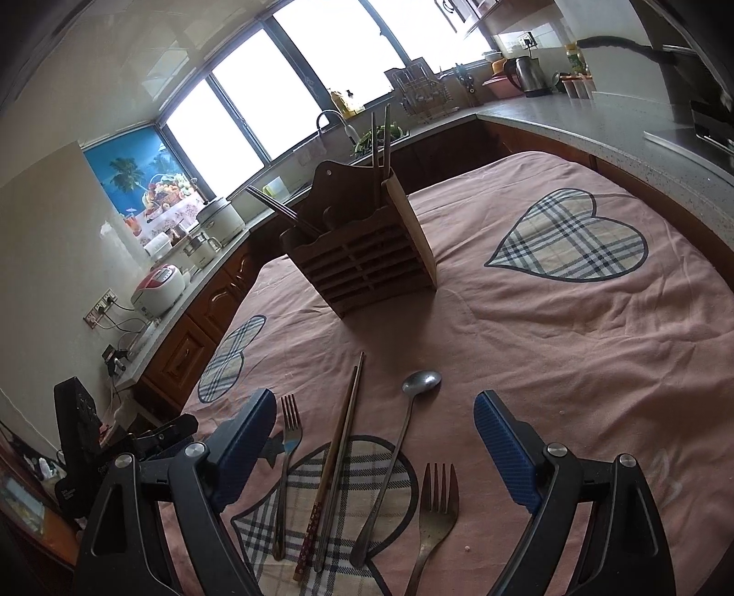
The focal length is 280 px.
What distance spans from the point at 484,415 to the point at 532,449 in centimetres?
3.3

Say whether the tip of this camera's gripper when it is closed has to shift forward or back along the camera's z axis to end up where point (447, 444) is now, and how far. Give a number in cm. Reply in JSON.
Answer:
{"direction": "forward", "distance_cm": 5.3}

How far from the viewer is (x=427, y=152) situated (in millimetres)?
1161

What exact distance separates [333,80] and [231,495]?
87.28 inches

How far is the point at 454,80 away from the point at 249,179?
1.72m

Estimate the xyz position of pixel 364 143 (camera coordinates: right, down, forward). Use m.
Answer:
(-0.051, -0.974, 1.395)

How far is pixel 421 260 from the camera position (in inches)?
11.89

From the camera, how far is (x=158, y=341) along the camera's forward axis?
0.88 metres

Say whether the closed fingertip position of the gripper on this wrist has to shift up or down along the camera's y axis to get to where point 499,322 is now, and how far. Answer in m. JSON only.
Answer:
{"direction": "up", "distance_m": 0.029}

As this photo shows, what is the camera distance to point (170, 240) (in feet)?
5.09

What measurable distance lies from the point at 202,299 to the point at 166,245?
0.80m

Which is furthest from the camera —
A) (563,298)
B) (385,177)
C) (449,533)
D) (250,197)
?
(250,197)

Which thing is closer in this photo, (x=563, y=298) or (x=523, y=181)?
(x=563, y=298)

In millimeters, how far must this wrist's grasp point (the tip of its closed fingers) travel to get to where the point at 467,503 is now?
105

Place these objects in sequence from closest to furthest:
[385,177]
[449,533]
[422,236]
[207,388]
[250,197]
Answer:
[449,533] → [385,177] → [422,236] → [207,388] → [250,197]

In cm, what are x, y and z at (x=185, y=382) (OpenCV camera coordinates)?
(-77.1, 27.7, 95.1)

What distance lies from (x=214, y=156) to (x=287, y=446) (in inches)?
100.81

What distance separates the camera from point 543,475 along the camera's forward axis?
62 millimetres

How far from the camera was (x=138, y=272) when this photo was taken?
127.4cm

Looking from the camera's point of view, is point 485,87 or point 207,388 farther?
point 485,87

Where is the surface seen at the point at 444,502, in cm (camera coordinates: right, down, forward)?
(4.7, 12.4, 15.3)

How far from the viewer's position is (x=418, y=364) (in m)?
0.25

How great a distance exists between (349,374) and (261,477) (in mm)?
148

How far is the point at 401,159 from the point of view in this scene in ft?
3.94

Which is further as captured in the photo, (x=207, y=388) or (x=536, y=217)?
(x=207, y=388)

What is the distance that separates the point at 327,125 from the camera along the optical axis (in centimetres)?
156.5

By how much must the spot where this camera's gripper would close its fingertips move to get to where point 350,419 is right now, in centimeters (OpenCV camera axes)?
(-2.1, 5.8, 11.4)
